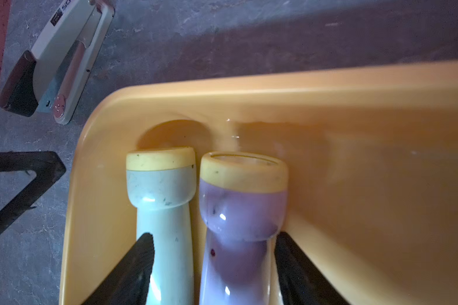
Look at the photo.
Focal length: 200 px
1. In the left-right direction, how far is the orange-yellow tray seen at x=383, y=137 from the fingers in centimetres? Use a full sentence.
The lateral move that lines the hand up with the orange-yellow tray is 8.1 cm to the right.
2. Test item: indicate whether the stapler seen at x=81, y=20 is located left or right of the gripper. Tell me briefly.
The stapler is positioned to the gripper's left.
3. find the forward offset of the orange-yellow tray from the fingertips along the approach axis
(in centimetres) Use a full sentence.
In the gripper's forward direction, the gap from the tips to the orange-yellow tray measures 2.1 cm.
4. In the wrist camera, up or down from the end effector centerline, how far is the orange-yellow tray in centimetres? Use a full sentence.
The vertical component of the orange-yellow tray's offset from the gripper axis, in the wrist image, is 4.5 cm up.
5. How far past the fingertips, in the pointing direction, is the stapler in centimetres? Use a full sentence.
Along the tool axis, the stapler sits beyond the tool tip by 17.0 cm.
